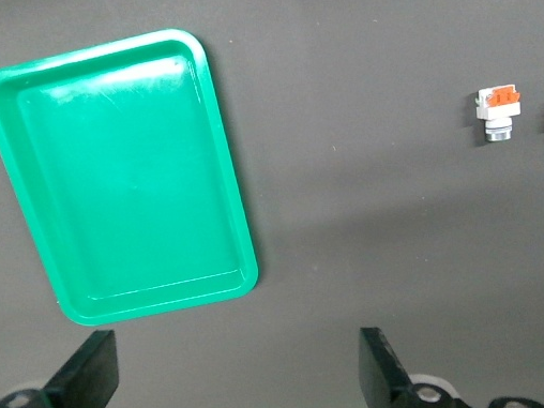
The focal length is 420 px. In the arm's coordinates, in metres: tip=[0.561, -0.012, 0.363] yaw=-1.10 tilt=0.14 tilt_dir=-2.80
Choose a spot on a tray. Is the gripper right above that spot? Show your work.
Tray: pixel (108, 131)
Spot straight below the gripper: (262, 182)
Error right in the image ≈ -0.186 m
Error up in the image ≈ 0.070 m
Image right, in the arm's axes = (cos(yaw), sin(yaw)) = (cos(-1.10), sin(-1.10)) = (0.454, -0.891)
Image up, in the arm's axes = (-sin(yaw), cos(yaw)) = (0.891, 0.454)
Move = error right · image right + error up · image up = -0.186 · (0.454, -0.891) + 0.070 · (0.891, 0.454) = (-0.022, 0.198) m
Target = tip + move = (0.561, -0.012) + (-0.022, 0.198) = (0.539, 0.186) m
Distance to move = √((-0.022)² + 0.198²) = 0.199 m
Lined up (within 0.02 m)? 0.199 ≥ 0.02, so no
